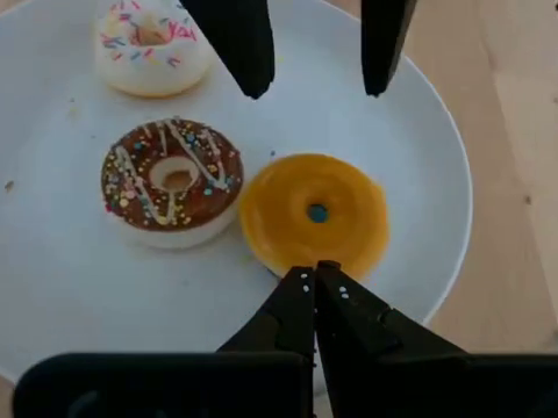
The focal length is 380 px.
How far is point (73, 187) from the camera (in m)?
0.135
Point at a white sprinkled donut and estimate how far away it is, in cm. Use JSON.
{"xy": [151, 45], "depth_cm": 15.1}
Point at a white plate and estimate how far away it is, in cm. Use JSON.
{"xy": [33, 283], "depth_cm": 11.3}
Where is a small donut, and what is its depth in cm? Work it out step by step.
Pixel: (172, 168)
Edge pixels: (101, 183), (242, 183)
Span in the image = 242 - 101 = 141 px
Actual span ≈ 4.5 cm
Distance from the camera = focal length * actual span / span in the image = 380 * 4.5 / 141 = 12.1 cm
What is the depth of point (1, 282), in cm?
10.9
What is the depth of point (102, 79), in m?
0.161
